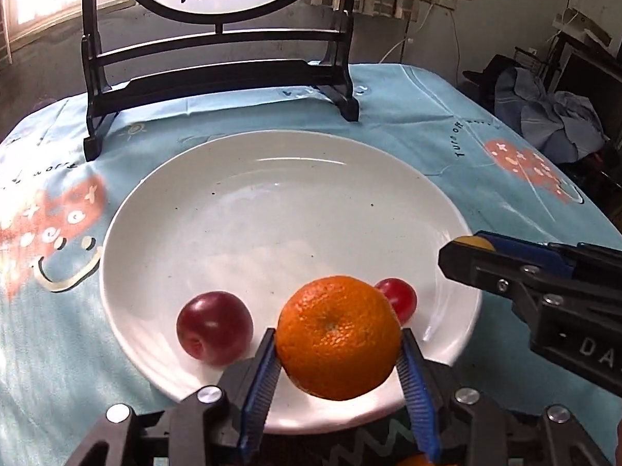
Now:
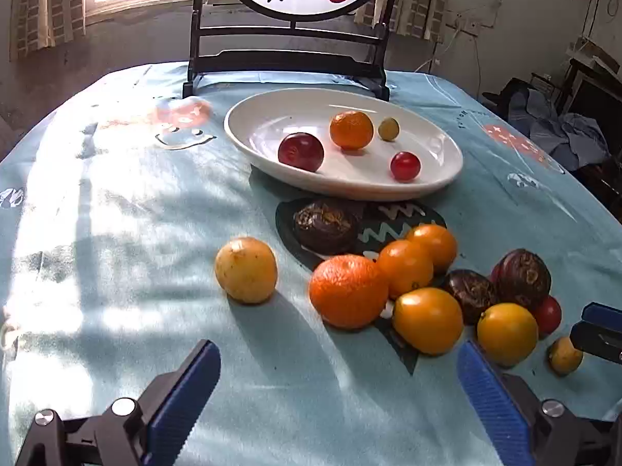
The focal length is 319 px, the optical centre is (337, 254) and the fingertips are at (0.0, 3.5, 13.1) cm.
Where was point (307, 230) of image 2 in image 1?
out of view
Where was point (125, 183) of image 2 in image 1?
[12, 372]
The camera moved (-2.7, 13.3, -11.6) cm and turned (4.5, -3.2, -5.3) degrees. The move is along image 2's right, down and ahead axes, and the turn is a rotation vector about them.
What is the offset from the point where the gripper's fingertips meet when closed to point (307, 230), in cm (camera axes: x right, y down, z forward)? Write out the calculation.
In image 1: out of view, so can't triangulate
Depth by eye ≈ 21.7 cm
Right of the camera = (x - centre x) * depth / focal length = (307 - 337) * 21.7 / 319 = -2.0 cm
Down from the camera = (y - centre y) * depth / focal length = (230 - 254) * 21.7 / 319 = -1.6 cm
From the fingertips = (right, down, depth) - fingertips = (-2.0, -1.6, 21.7) - (0.0, 3.5, 13.1) = (-2.0, -5.1, 8.6) cm
Between the fingers? no
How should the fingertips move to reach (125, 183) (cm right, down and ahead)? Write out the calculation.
In image 1: (12, 372)
Lens distortion: too large to triangulate
Depth by eye ≈ 23.8 cm
Right of the camera ≈ -19.3 cm
Down from the camera ≈ -6.4 cm
From the fingertips = (right, down, depth) - fingertips = (-19.3, -6.4, 23.8) - (0.0, 3.5, 13.1) = (-19.3, -9.9, 10.7) cm
Between the fingers? no
